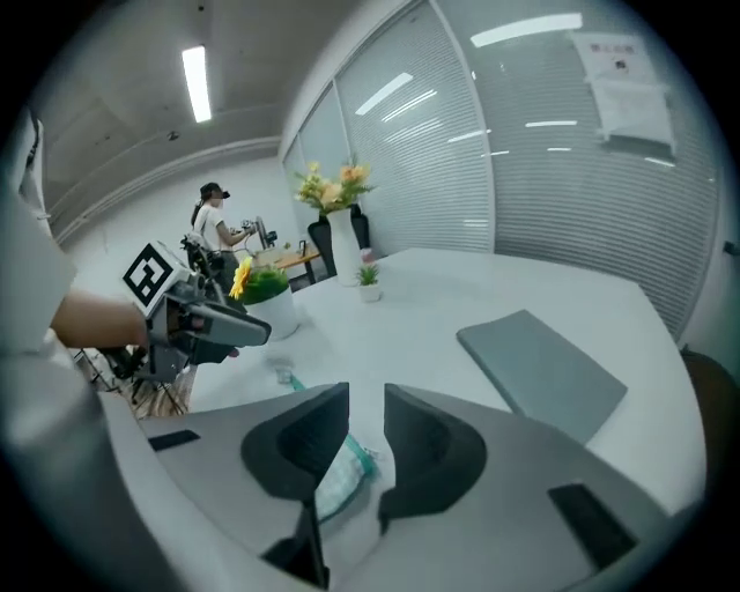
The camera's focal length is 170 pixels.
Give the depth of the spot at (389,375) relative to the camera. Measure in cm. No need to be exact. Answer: In camera coordinates, the spot at (389,375) has a depth of 23 centimeters.
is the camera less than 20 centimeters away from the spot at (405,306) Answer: no
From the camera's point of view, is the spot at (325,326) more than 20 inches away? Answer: no
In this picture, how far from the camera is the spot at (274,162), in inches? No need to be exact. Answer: The spot at (274,162) lies at roughly 94 inches from the camera.
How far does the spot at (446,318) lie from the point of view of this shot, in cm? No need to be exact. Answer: Relative to the camera, the spot at (446,318) sits at a depth of 31 centimeters.
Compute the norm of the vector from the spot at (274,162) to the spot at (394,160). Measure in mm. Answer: In the real scene, the spot at (274,162) and the spot at (394,160) are separated by 2652 millimeters, point to point.
